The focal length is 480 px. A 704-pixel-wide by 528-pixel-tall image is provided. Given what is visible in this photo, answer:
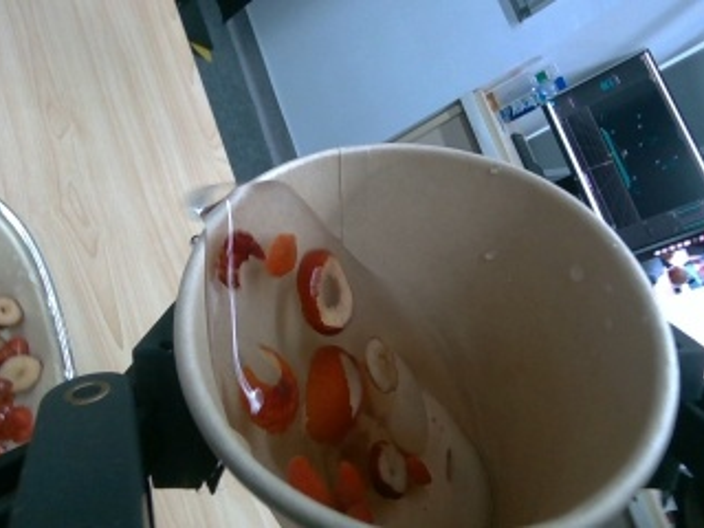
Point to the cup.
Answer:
[504, 364]

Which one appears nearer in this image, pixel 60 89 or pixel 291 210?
pixel 291 210

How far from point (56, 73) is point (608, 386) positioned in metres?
0.457

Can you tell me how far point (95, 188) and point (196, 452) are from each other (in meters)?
0.366

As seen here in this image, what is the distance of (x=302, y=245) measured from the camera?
0.333 ft

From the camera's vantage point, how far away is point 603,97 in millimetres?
1618

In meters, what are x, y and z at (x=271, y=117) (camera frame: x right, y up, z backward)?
(-0.296, 0.538, -1.758)

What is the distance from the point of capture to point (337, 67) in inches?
63.77

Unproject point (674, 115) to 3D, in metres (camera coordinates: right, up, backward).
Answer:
(1.043, 0.481, -1.529)

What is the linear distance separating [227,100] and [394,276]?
5.521 ft

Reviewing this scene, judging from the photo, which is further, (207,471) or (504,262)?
(504,262)

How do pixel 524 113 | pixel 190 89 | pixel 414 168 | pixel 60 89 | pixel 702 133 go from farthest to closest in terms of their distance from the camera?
pixel 702 133 → pixel 524 113 → pixel 190 89 → pixel 60 89 → pixel 414 168

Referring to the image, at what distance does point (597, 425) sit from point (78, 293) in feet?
1.144

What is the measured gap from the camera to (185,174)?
0.469m

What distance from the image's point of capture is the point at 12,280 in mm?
194

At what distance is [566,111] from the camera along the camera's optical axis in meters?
1.672

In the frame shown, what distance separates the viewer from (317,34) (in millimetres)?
1648

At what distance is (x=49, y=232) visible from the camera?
1.105ft
